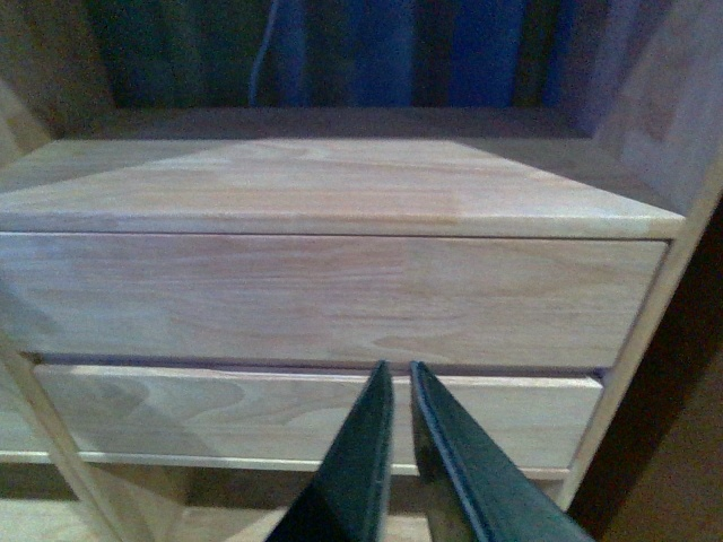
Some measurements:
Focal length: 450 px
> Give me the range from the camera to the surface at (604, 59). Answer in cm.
42.6 cm
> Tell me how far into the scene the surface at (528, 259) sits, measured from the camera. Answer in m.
0.336 m
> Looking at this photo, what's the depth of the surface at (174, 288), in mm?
371 mm
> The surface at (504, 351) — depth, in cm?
39.1 cm
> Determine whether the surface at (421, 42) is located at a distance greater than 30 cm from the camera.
Yep
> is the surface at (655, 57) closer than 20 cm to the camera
Nope
